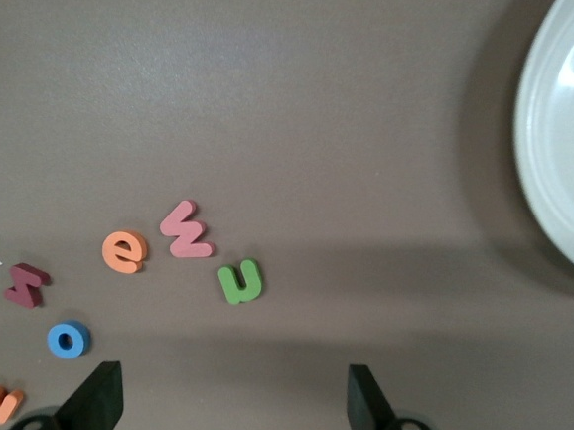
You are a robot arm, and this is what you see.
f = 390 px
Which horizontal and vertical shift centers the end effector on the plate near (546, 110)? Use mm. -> About 156 millimeters to the right and 119 millimeters up.
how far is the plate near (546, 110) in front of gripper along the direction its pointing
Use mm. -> The plate near (546, 110): 44 millimeters.
